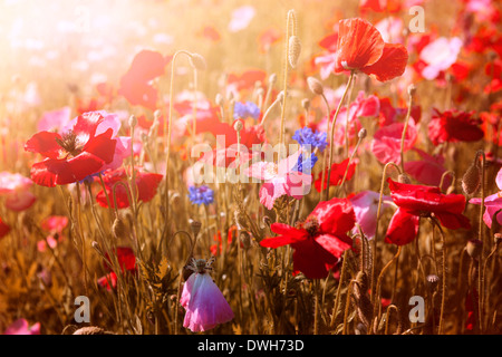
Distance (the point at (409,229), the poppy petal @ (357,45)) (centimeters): 17.2
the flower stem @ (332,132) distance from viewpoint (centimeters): 65.7
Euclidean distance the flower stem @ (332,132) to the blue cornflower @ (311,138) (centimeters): 8.0
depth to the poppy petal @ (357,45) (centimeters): 65.3
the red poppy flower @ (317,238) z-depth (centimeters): 62.8
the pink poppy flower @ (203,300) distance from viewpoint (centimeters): 66.2
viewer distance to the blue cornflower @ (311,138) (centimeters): 73.6
